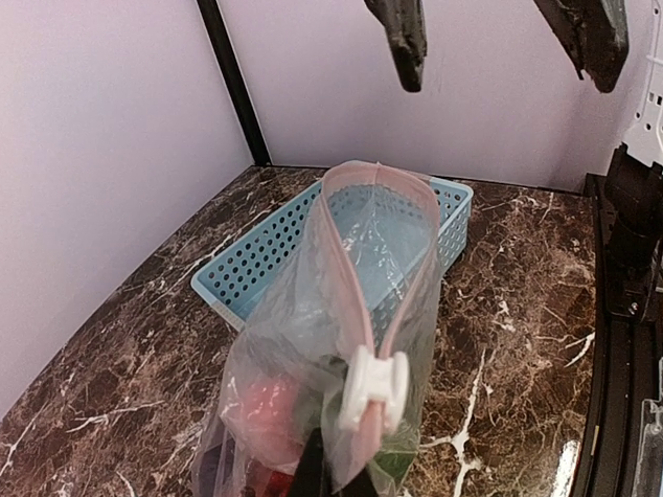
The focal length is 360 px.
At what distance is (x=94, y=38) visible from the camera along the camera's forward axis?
1.516 ft

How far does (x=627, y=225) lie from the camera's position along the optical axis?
0.308 meters

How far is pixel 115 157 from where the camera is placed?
1.825 ft

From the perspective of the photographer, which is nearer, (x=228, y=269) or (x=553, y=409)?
(x=553, y=409)

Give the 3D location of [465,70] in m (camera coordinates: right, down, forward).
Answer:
(0.224, -0.294, 0.518)

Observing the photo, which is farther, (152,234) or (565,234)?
(152,234)

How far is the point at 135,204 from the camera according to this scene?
0.608m

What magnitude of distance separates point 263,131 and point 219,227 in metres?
0.315

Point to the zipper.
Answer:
(343, 265)

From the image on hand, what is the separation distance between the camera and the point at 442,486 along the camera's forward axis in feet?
0.797

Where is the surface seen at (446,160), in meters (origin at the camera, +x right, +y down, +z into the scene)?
(0.219, -0.167, 0.648)

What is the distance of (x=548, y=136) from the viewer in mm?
513

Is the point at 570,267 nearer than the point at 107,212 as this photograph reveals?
Yes

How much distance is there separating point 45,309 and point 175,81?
504 millimetres

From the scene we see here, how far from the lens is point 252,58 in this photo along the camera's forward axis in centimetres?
70.0

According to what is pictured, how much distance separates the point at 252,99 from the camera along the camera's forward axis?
777 millimetres

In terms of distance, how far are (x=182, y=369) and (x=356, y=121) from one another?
550mm

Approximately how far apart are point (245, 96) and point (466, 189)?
23.07 inches

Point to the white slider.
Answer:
[371,385]

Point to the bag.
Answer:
[385,244]
